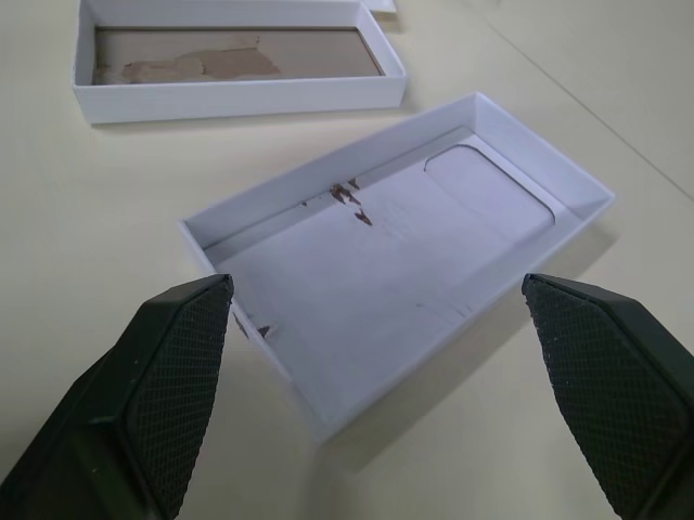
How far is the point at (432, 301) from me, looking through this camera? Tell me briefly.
Depth: 18.2 centimeters.

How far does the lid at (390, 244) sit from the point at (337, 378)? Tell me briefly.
Around 7.1 centimeters, point to point.

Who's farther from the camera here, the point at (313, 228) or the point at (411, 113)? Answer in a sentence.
The point at (411, 113) is deeper.

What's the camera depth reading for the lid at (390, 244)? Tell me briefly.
Maybe 19.8 centimeters.

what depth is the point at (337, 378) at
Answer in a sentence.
The depth is 15.3 centimeters.

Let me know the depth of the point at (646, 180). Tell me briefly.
About 23.9 centimeters from the camera.

